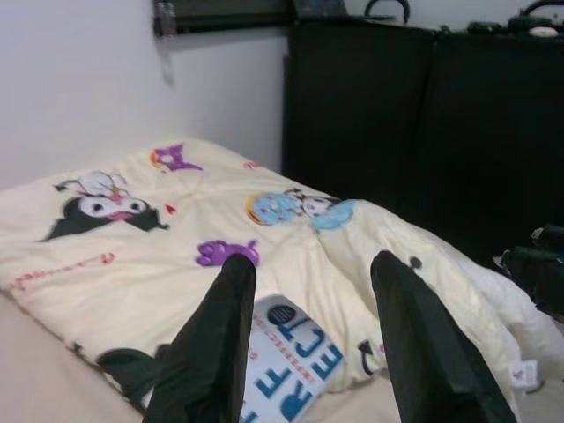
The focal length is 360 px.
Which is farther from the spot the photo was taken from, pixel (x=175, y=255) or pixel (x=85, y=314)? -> pixel (x=175, y=255)
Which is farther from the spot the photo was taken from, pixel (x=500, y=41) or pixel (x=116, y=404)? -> pixel (x=500, y=41)
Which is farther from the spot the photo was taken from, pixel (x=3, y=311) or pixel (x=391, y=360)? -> pixel (x=3, y=311)
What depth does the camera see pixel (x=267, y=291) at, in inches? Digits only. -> 19
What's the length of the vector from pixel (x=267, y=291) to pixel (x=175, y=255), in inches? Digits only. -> 8
